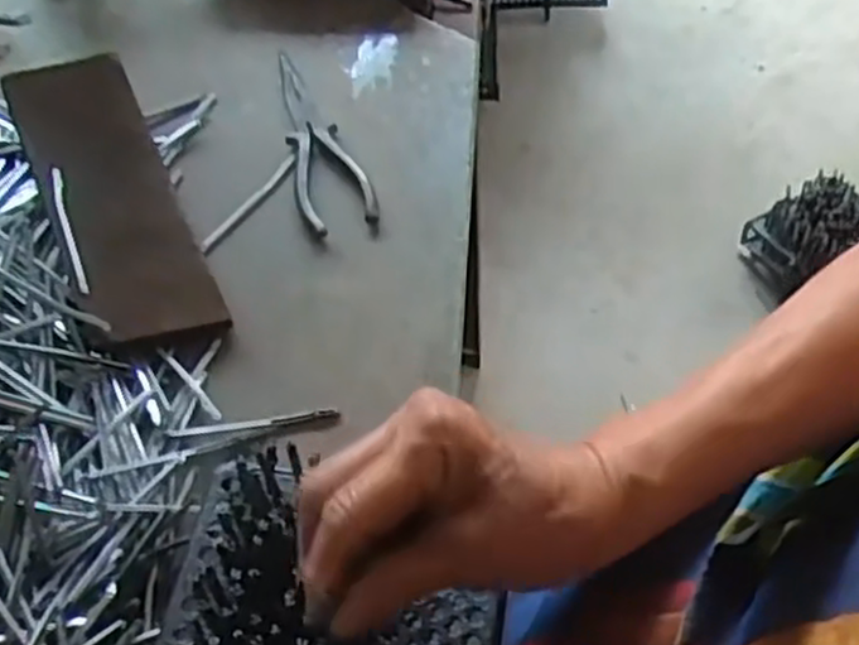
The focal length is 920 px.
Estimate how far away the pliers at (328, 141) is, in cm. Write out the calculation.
Edge pixels: (278, 53), (378, 221)
Physical size across the line of sight ≈ 14.1 cm
Size in pixels = √((378 - 278)² + (221 - 53)²) = 196 px
Distance from the camera = focal length × physical size / size in pixels = 920 × 14.1 / 196 = 66.2 cm
